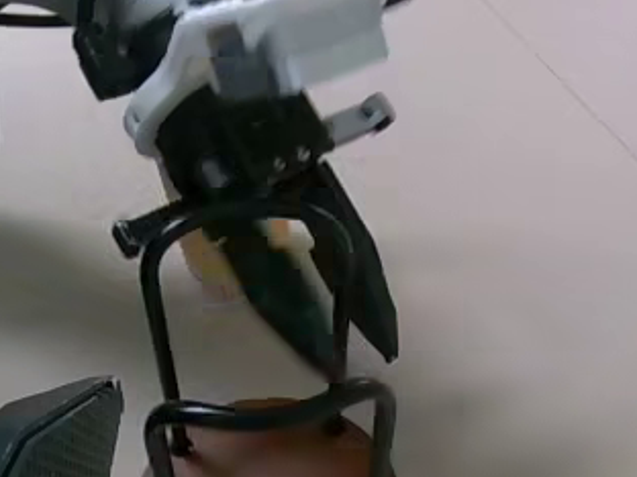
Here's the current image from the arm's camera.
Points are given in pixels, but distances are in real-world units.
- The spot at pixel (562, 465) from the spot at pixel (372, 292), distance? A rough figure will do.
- roughly 127 mm
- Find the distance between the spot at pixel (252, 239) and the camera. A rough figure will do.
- roughly 296 mm
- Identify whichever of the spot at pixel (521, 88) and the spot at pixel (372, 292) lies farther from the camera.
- the spot at pixel (521, 88)
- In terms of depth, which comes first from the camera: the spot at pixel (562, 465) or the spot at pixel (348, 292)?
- the spot at pixel (348, 292)
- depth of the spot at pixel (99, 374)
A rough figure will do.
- roughly 373 mm
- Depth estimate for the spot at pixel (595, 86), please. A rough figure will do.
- roughly 573 mm
